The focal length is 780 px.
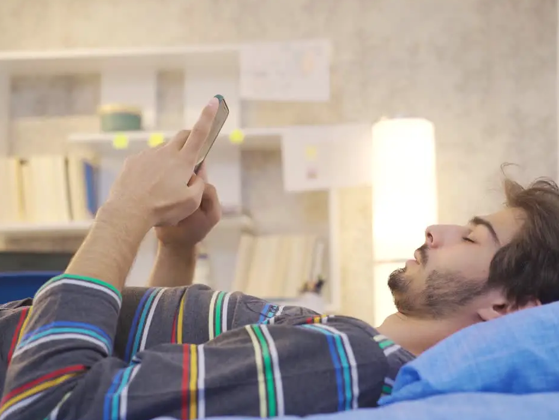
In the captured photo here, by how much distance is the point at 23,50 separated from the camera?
10.4 feet

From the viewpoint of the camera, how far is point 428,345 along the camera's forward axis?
1.13 metres

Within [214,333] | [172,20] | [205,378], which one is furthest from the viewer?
[172,20]

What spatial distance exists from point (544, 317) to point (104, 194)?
93.7 inches

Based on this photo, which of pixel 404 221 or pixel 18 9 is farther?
pixel 18 9

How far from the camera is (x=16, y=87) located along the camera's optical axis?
10.4 feet

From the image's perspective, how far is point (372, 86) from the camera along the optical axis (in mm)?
2992

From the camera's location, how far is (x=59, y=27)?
3172 millimetres

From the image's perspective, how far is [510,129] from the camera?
2.91m

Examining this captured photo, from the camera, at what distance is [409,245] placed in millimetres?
2465

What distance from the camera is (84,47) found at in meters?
3.15

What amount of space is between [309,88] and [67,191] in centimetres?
96

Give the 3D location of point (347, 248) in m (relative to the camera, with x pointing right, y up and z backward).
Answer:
(0.26, -0.14, -2.95)

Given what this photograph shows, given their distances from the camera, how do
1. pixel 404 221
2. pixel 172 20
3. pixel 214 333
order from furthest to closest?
pixel 172 20
pixel 404 221
pixel 214 333

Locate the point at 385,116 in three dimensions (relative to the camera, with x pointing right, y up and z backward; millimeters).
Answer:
(401, 355, -2942)

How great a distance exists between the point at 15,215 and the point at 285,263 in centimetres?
100

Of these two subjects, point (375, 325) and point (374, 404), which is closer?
point (374, 404)

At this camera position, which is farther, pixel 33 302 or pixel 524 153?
pixel 524 153

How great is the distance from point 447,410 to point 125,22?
8.95ft

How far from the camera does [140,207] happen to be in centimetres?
103

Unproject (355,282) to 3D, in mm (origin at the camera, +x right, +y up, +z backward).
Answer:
(286, -272, -2931)

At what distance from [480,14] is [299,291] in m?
1.28

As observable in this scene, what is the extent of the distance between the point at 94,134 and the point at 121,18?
0.58 metres
